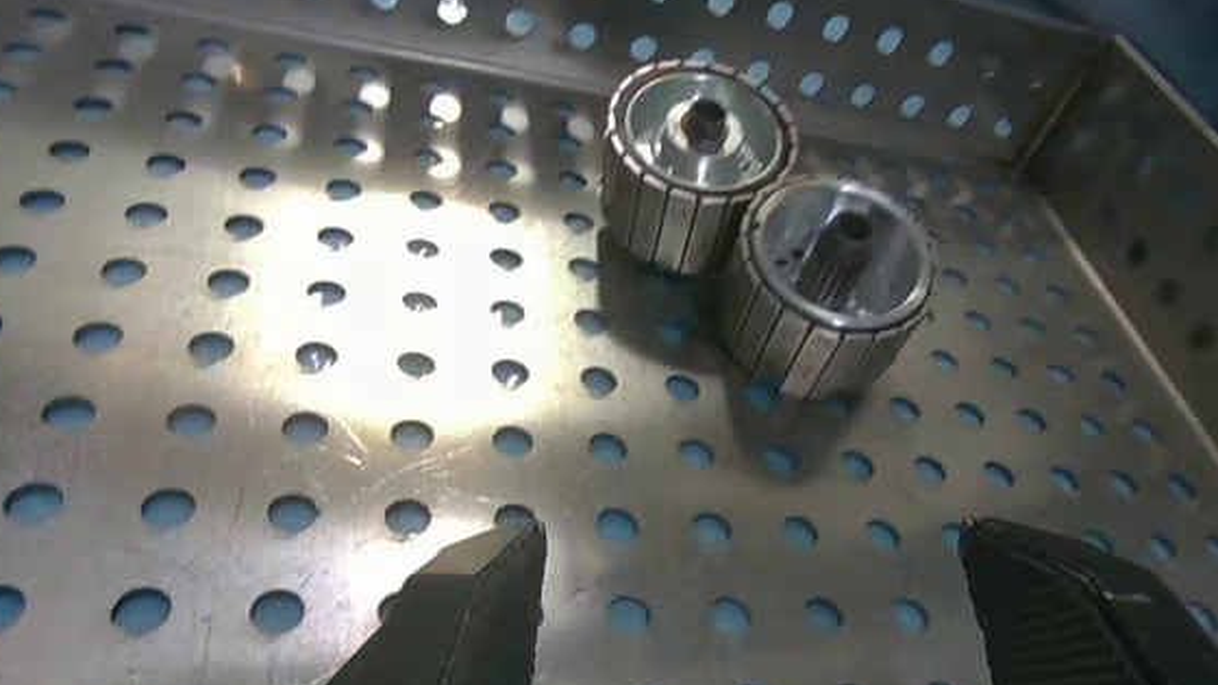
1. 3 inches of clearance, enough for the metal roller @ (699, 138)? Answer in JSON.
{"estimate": true}
